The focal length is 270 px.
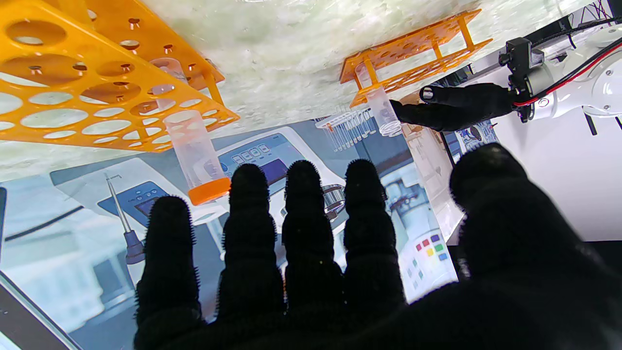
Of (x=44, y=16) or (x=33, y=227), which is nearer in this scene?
(x=44, y=16)

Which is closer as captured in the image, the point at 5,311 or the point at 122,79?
the point at 122,79

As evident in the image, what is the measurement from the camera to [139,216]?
0.542 meters

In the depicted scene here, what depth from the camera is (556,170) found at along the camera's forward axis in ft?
10.360

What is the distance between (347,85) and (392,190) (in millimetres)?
861

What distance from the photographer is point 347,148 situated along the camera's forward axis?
1151 mm

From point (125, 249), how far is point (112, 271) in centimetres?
4.2

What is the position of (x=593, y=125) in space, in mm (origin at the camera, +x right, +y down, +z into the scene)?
(3029, -540, 2773)

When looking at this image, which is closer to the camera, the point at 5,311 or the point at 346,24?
the point at 346,24

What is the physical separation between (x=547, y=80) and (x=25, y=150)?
2.032 ft

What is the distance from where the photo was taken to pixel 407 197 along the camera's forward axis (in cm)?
134.1

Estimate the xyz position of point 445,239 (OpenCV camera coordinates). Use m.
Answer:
(0.758, 0.357, 1.474)

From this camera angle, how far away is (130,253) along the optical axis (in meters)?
0.514

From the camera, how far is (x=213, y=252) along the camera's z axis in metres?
0.607

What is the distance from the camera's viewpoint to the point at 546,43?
4.753 ft

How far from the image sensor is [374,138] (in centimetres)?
130.7

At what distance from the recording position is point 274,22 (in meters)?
0.233

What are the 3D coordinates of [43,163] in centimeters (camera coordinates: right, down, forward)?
(-34.3, -1.6, 33.6)

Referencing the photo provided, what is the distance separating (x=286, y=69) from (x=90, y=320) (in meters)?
0.525

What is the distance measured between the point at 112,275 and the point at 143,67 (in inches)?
19.98

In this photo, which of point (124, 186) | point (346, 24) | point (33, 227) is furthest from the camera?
point (124, 186)

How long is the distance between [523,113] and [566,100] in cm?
4.5

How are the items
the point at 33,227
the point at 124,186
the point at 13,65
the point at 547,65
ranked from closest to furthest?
the point at 13,65 < the point at 547,65 < the point at 33,227 < the point at 124,186
